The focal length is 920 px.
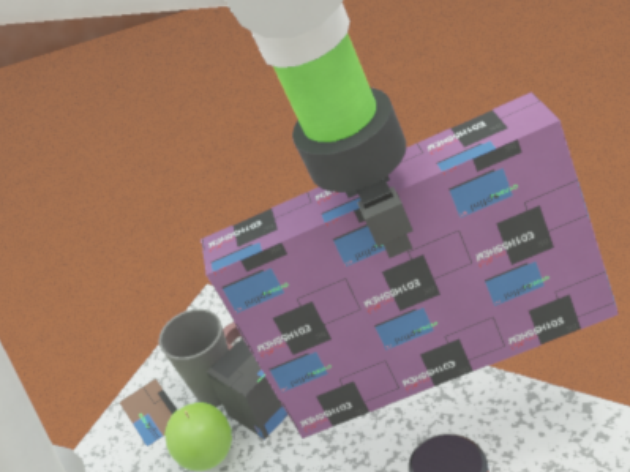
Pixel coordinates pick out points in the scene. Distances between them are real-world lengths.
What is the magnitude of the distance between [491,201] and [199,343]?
1.489ft

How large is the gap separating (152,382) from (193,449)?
0.175 m

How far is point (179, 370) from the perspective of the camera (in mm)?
1023

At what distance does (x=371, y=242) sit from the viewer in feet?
2.458

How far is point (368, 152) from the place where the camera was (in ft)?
2.205

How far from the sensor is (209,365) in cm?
101.5

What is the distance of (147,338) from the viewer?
2172 millimetres

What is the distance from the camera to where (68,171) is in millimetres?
2799

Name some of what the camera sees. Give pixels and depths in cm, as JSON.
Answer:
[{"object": "cup", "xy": [190, 341], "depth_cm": 107.2}, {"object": "box", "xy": [425, 302], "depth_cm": 79.1}, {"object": "card", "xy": [149, 411], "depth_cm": 108.7}]

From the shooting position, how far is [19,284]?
7.996 feet

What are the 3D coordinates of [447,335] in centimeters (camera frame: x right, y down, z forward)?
(11.1, 8.5, 81.4)

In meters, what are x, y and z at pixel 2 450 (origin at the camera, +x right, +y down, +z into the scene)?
(-0.253, 0.175, 0.726)

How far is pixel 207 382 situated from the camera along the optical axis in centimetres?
103.4
